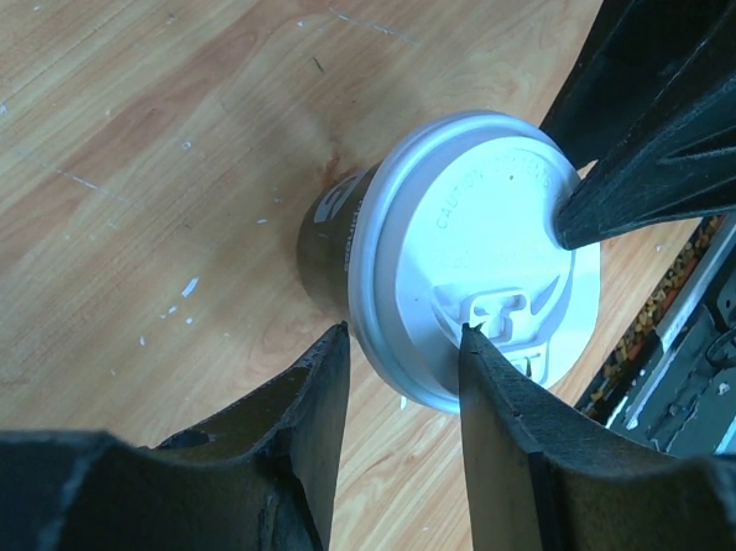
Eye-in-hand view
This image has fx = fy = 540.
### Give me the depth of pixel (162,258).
Approx. 20.8 centimeters.

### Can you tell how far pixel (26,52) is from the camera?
Approx. 18.3 centimeters.

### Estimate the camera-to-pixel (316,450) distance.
Approx. 8.9 centimeters.

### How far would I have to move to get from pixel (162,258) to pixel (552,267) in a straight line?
Approx. 14.2 centimeters.

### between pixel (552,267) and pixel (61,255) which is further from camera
Pixel (61,255).

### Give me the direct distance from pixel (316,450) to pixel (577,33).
Approx. 28.7 centimeters.

